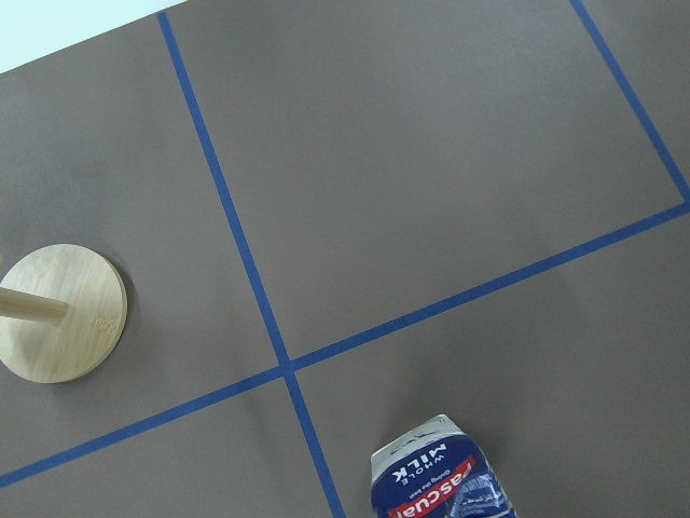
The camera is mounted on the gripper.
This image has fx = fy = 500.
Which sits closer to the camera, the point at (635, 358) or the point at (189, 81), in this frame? The point at (635, 358)
